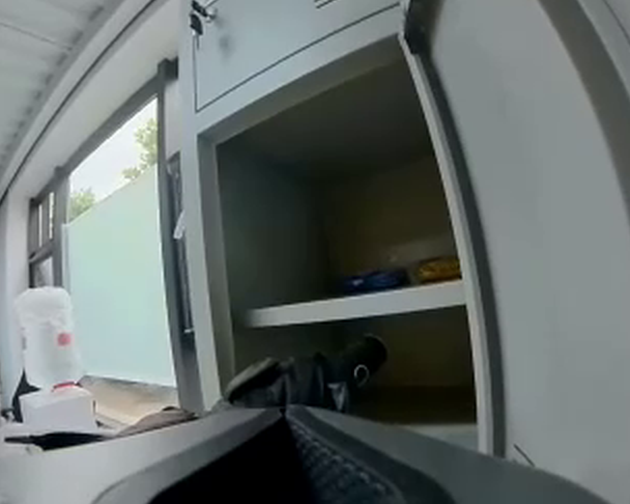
depth reading for the spot at [183, 32] (centimeters) ... 36.6
the spot at [566, 316] distance from viewpoint (centimeters) ... 11.0
depth reading for the spot at [106, 158] (centimeters) ... 193.0
Euclidean distance the spot at [183, 32] to the spot at [231, 150] (centimeters) ... 18.9
